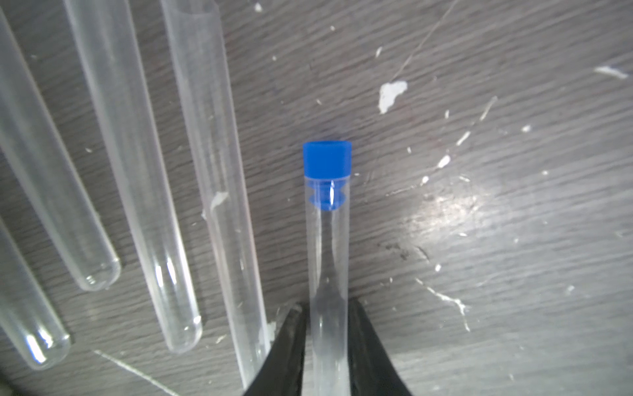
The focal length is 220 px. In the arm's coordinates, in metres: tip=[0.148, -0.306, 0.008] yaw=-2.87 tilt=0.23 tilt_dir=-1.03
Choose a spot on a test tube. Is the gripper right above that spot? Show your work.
Test tube: at (102, 23)
Going straight down, the gripper lands at: (320, 317)
Gap right in the image ≈ -0.073 m
Gap up in the image ≈ 0.106 m
Image right, in the arm's axes = (cos(yaw), sin(yaw)) = (cos(-2.87), sin(-2.87)) = (-0.963, -0.268)
Image up, in the arm's axes = (-sin(yaw), cos(yaw)) = (0.268, -0.963)
Move = gap right × image right + gap up × image up = -0.073 × (-0.963, -0.268) + 0.106 × (0.268, -0.963) = (0.099, -0.083) m
New position = tip + move = (0.148, -0.306) + (0.099, -0.083) = (0.247, -0.389) m
Distance to move = √(0.099² + (-0.083)²) = 0.129 m
Lined up (within 0.02 m)? 0.129 ≥ 0.02, so no
